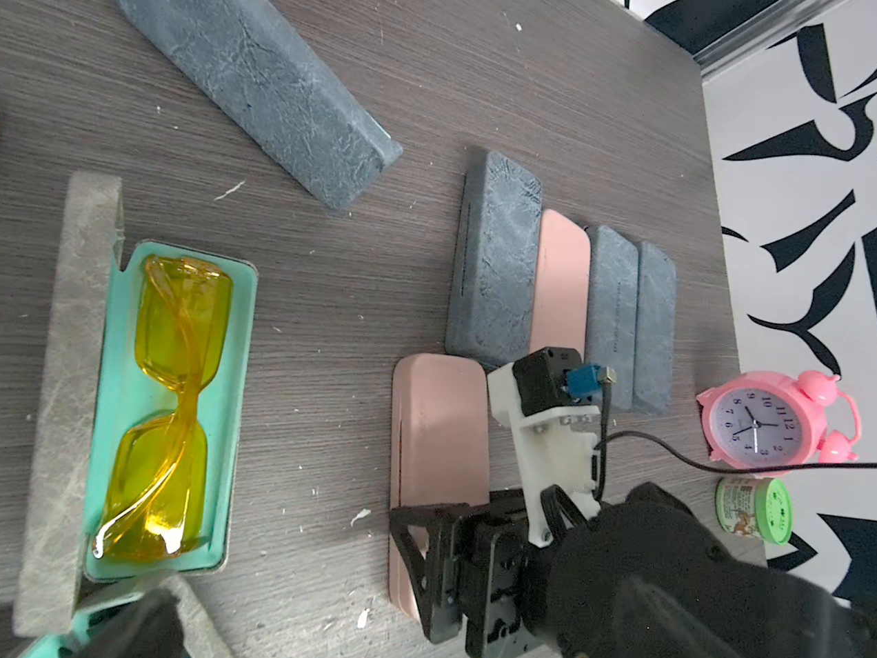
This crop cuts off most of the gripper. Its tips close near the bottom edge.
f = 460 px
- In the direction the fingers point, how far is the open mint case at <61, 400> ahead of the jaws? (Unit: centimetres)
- 7.7 centimetres
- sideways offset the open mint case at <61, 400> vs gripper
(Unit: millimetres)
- left: 117 millimetres
